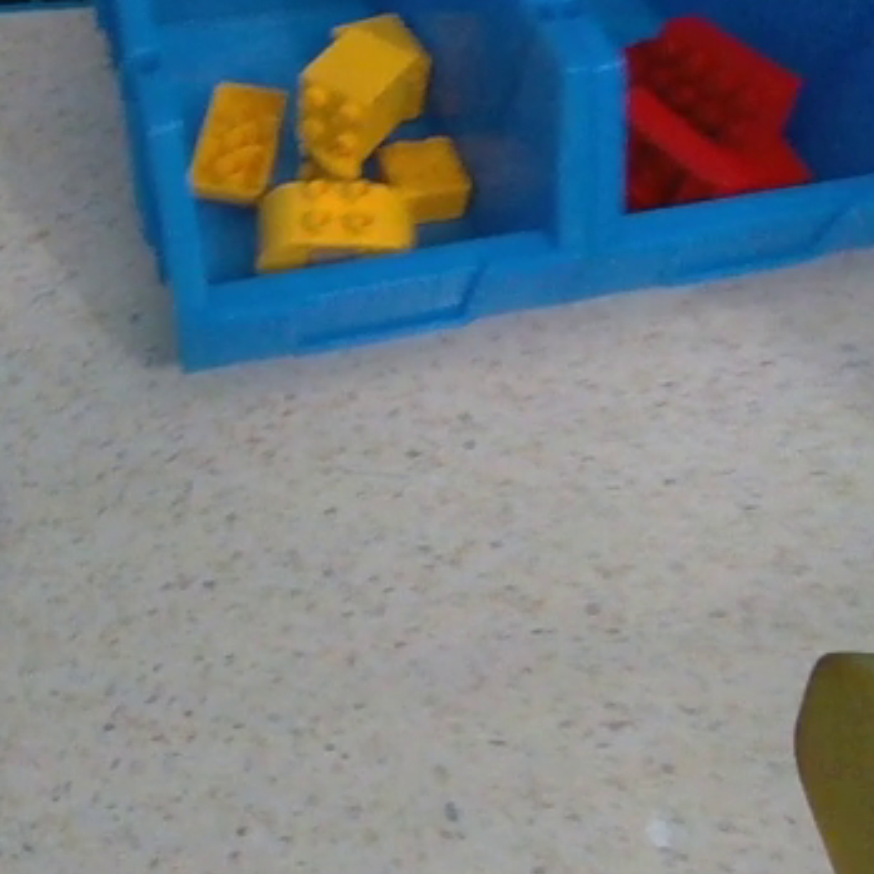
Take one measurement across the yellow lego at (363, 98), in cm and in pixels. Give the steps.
True span ≈ 4.6 cm
Edge pixels: (318, 56), (397, 130)
Apparent span = √((397 − 318)² + (130 − 56)²) = 108 px
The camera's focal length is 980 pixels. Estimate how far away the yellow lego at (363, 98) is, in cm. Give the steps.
Depth = focal length × true span / apparent span = 980 × 4.6 / 108 = 41.7 cm
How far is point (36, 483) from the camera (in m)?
0.356
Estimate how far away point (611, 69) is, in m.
0.327
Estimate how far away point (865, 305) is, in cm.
42.0
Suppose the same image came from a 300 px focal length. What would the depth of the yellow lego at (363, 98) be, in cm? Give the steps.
Depth = focal length × true span / apparent span = 300 × 4.6 / 108 = 12.8 cm
